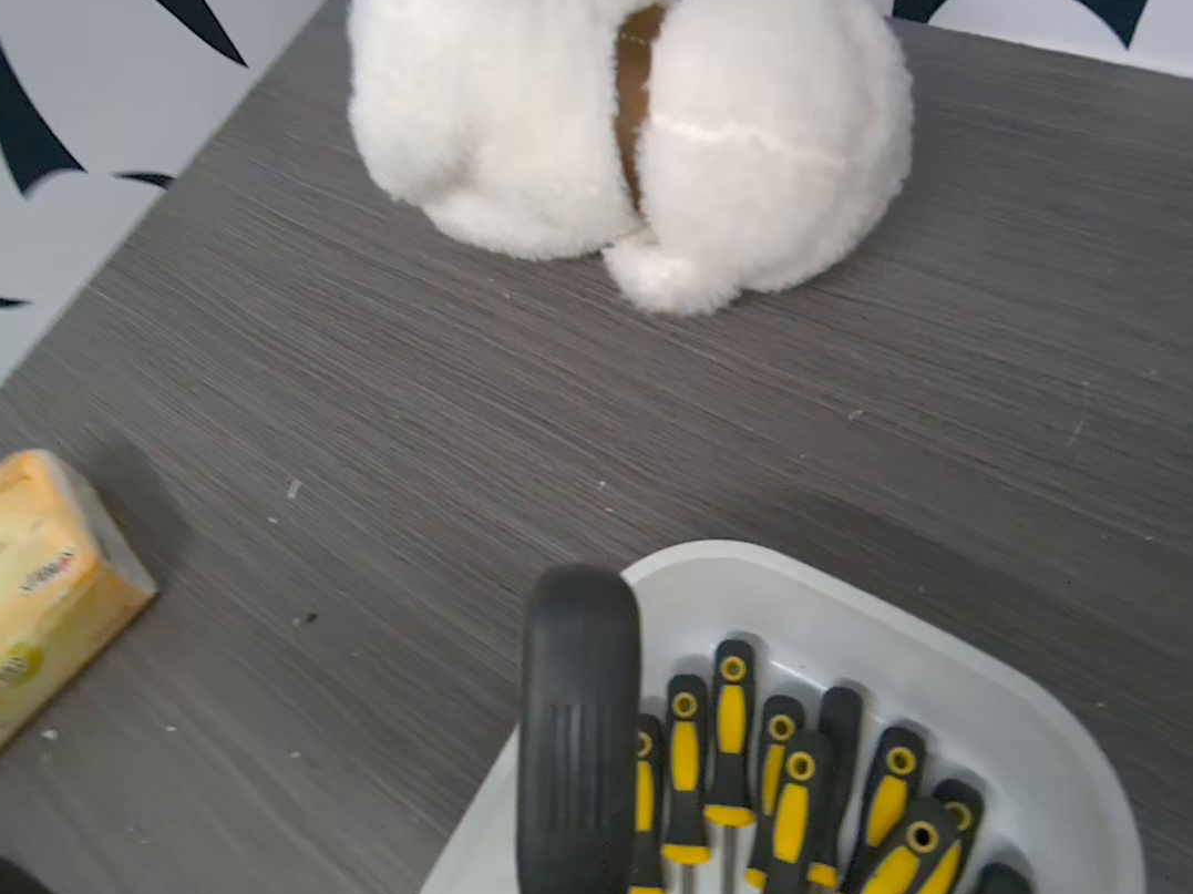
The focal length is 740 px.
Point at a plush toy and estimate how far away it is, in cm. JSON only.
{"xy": [587, 114], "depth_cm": 29.1}
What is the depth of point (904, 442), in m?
0.313
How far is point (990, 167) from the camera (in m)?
0.356
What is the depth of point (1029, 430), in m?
0.302
